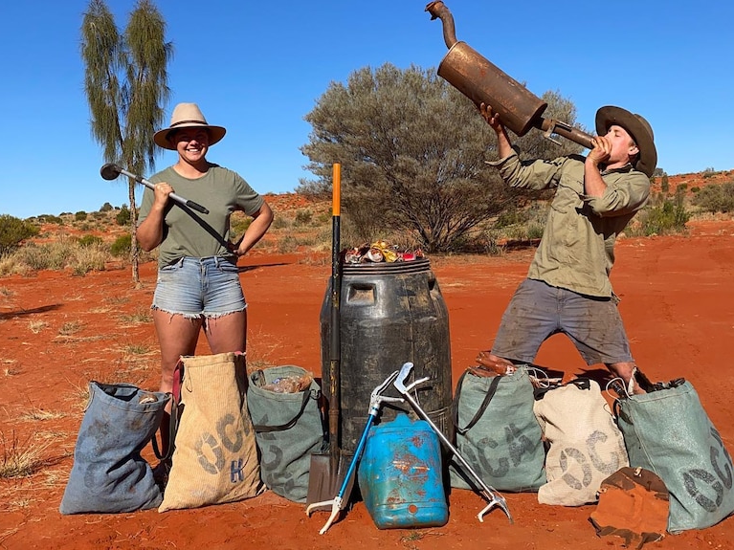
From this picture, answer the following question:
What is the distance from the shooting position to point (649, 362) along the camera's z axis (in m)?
6.31

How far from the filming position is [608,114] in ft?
12.9

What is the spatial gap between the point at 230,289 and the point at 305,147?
15.8 metres

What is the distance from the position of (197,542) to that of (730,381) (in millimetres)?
4595

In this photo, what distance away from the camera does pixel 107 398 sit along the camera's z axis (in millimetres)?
3421

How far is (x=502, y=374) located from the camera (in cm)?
377

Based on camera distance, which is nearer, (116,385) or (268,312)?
(116,385)

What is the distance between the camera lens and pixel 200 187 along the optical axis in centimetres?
379

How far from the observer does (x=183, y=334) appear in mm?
3761

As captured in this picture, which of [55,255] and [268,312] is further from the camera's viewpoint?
[55,255]

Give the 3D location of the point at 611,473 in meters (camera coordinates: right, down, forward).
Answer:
(1.27, 1.03, 3.42)

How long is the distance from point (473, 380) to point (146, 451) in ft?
7.48

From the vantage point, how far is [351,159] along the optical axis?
18.0m

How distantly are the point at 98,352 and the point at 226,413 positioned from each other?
4483mm

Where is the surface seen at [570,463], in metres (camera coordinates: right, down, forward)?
(1.07, 0.99, 3.47)

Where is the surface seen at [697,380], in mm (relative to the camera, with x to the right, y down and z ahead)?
(2818, 898, 5628)

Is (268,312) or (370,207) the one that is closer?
(268,312)

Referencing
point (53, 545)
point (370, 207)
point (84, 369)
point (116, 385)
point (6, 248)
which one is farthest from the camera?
point (6, 248)

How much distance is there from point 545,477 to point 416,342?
1.04m

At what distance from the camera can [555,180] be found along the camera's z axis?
413 centimetres

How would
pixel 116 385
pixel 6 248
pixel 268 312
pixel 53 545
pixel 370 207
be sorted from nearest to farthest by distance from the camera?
pixel 53 545, pixel 116 385, pixel 268 312, pixel 370 207, pixel 6 248

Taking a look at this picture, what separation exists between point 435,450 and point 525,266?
41.3ft

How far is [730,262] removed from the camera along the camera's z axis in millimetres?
14526
